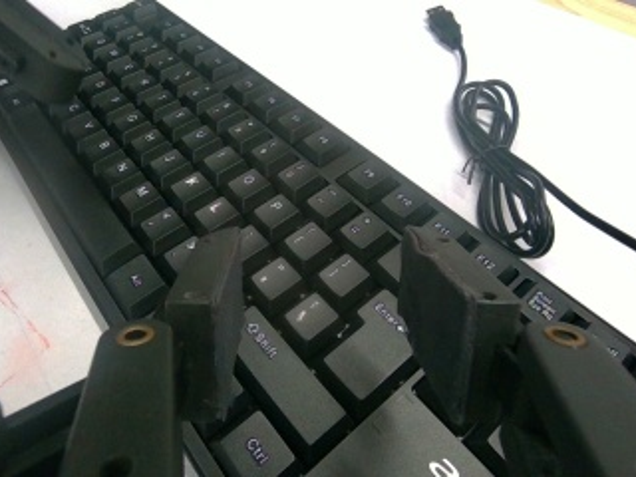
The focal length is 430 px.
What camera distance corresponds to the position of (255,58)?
272 mm

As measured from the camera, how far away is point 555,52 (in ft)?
0.952

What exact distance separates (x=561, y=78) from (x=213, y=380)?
0.933 feet

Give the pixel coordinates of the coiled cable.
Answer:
(501, 173)

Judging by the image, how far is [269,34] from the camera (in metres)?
0.290

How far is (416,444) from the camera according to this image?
0.123 m

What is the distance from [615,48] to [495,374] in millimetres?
310

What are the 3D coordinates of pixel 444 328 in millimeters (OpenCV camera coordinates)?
(23, 17, 82)

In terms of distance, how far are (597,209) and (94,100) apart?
24.7 cm

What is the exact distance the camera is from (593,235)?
196mm

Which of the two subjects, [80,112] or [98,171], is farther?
[80,112]

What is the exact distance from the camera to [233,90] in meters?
0.218

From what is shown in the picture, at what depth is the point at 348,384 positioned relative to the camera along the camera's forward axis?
12.9 centimetres

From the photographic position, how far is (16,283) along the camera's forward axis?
0.167 metres

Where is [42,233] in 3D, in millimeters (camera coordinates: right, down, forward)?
(-123, -2, 183)

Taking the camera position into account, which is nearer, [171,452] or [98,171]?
[171,452]

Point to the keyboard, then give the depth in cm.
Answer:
(191, 150), 18.8 cm

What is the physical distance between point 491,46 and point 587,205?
0.140 m

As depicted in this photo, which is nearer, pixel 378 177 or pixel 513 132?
pixel 378 177
